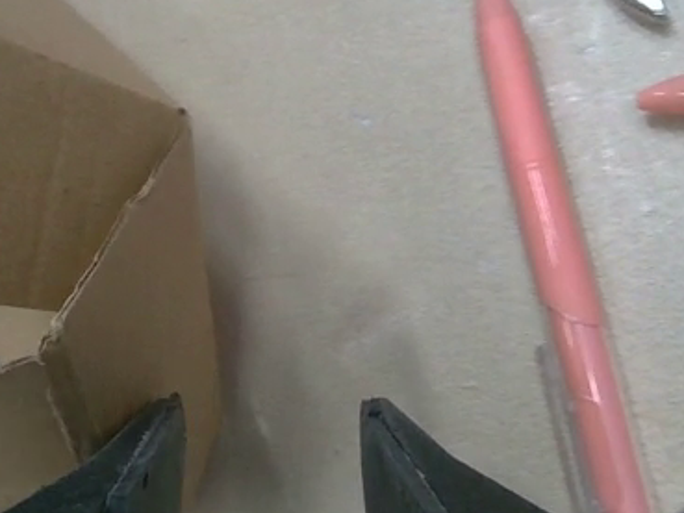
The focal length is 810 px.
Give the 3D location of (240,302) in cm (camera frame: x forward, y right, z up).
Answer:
(22.3, -2.9, -1.3)

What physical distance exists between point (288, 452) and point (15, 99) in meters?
0.120

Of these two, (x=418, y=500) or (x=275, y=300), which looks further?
(x=275, y=300)

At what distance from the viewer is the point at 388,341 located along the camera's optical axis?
0.654 feet

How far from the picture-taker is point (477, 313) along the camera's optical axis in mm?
191

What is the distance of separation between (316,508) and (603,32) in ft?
0.435

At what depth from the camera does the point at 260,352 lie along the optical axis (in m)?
0.217

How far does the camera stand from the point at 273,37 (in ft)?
0.769

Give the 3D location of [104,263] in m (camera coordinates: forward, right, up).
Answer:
(0.132, -0.040, -0.001)

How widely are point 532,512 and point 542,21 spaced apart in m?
0.138

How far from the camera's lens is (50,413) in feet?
0.417

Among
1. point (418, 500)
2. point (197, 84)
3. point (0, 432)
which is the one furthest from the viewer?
point (197, 84)

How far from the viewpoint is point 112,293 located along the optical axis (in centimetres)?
13.5

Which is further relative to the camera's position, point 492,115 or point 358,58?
point 358,58

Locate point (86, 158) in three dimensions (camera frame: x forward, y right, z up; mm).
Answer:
(134, -44, 17)

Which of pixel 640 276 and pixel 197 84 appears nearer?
pixel 640 276

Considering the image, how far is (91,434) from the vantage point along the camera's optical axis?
133 mm

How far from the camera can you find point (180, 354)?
169 mm

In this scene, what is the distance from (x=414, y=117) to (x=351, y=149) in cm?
1.9

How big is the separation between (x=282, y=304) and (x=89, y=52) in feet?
0.313

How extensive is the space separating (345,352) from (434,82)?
0.072 metres

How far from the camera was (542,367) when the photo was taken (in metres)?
0.181

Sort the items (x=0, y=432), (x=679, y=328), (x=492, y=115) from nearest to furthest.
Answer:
(x=0, y=432)
(x=679, y=328)
(x=492, y=115)
